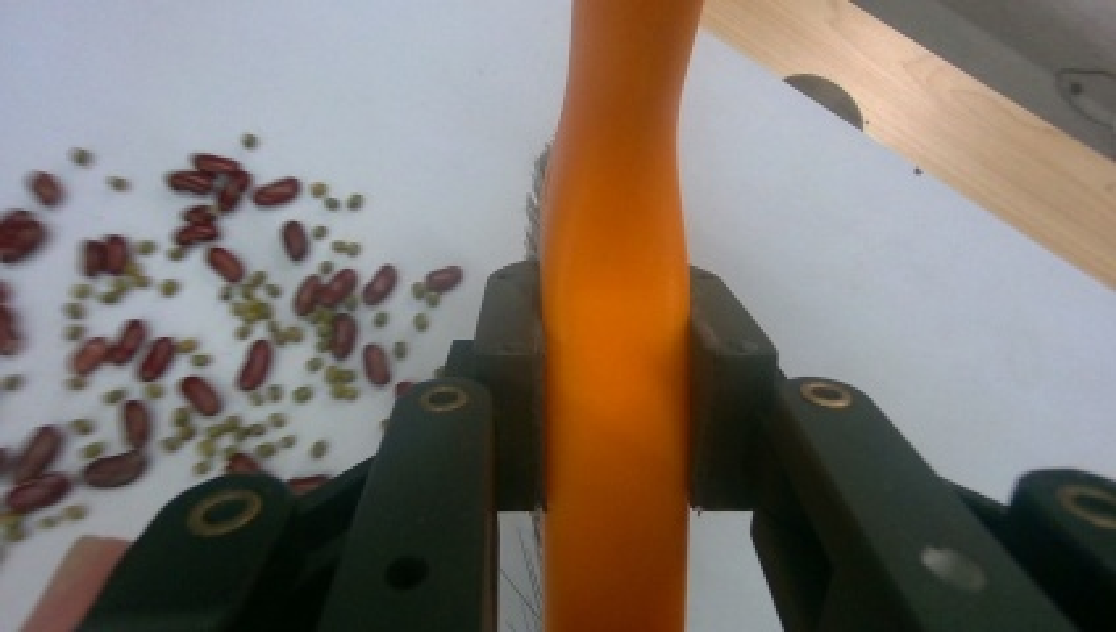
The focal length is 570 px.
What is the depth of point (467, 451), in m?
0.061
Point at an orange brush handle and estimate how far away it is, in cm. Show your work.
Position in the image: (614, 230)
Opposite edges: (544, 314), (689, 317)
Size in pixels = √((689 − 544)² + (317 − 314)²) = 145 px
Actual size ≈ 2.0 cm
Depth = focal length × actual size / size in pixels = 570 × 2.0 / 145 = 7.9 cm
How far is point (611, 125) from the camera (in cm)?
6.9
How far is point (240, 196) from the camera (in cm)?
20.6
